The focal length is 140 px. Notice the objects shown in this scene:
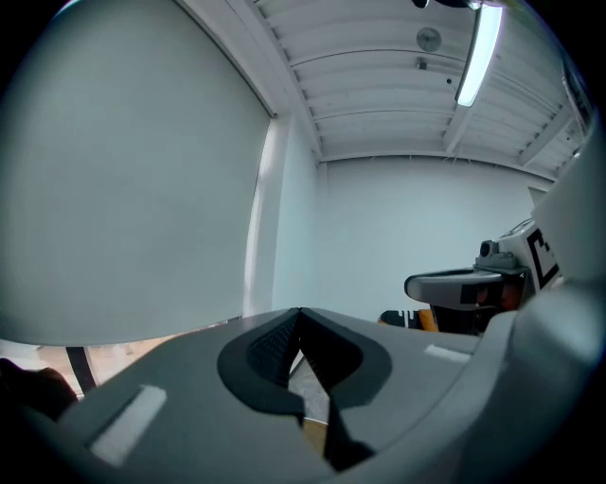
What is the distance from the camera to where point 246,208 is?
89.3 cm

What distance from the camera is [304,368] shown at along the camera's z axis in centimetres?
121.1

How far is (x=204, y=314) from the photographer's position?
560mm

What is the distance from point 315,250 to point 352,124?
162.4 centimetres

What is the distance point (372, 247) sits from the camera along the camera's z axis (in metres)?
1.577

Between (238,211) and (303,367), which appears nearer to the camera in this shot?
(238,211)

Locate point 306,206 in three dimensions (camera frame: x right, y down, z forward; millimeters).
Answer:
(36, -343, 1412)

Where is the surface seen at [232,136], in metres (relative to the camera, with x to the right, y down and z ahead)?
(-0.439, -0.652, 0.723)

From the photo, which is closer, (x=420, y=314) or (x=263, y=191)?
(x=263, y=191)

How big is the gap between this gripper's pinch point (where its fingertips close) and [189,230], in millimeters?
661

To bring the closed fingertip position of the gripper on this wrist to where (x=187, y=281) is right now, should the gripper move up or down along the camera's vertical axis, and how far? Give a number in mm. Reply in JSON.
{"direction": "down", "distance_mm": 124}

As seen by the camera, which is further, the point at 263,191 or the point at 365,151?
the point at 365,151

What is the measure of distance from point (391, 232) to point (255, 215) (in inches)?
58.78

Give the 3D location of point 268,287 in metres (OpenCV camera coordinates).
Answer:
(-0.212, 0.294, 0.844)

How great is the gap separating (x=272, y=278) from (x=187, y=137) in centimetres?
87.4

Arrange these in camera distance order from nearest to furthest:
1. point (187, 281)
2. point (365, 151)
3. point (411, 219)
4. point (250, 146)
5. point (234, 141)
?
1. point (187, 281)
2. point (234, 141)
3. point (250, 146)
4. point (411, 219)
5. point (365, 151)

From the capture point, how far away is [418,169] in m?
1.490

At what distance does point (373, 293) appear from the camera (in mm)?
1494

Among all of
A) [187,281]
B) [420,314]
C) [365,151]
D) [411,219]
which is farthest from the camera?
[365,151]

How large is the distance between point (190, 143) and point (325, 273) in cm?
169.8

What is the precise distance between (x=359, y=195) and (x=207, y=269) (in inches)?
69.84

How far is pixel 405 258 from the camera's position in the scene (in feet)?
4.693

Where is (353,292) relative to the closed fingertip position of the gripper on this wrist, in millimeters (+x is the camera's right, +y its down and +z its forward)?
(590, 561, 1460)

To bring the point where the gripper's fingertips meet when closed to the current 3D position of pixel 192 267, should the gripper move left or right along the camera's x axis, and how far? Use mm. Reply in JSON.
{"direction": "left", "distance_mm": 496}

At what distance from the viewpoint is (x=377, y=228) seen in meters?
1.588

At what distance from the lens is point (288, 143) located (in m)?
1.010

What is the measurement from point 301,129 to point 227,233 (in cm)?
133.8
